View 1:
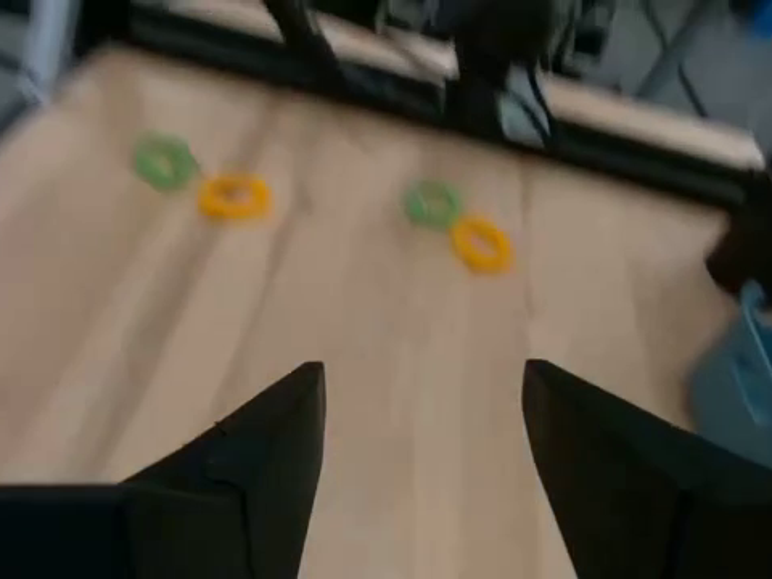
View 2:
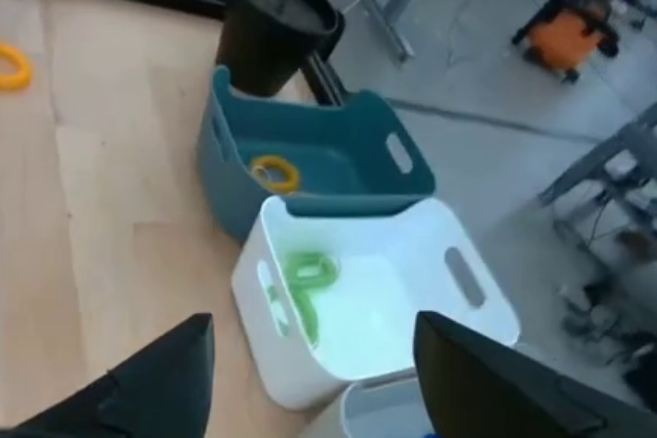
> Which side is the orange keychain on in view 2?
left
